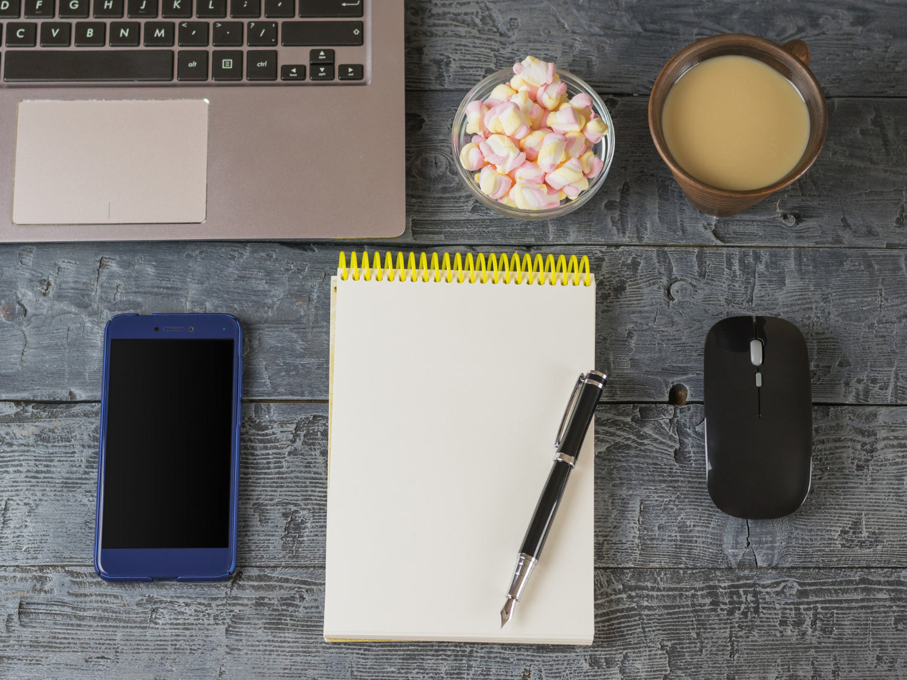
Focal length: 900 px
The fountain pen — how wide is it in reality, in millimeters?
11 mm
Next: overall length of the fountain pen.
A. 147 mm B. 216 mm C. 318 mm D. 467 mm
A. 147 mm
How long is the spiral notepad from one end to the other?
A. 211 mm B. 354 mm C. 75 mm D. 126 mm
A. 211 mm
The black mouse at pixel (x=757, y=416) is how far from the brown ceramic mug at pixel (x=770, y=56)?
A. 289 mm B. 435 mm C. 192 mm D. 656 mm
C. 192 mm
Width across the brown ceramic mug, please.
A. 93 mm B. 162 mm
A. 93 mm
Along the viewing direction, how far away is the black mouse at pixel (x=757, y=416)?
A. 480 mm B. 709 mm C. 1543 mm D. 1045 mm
A. 480 mm
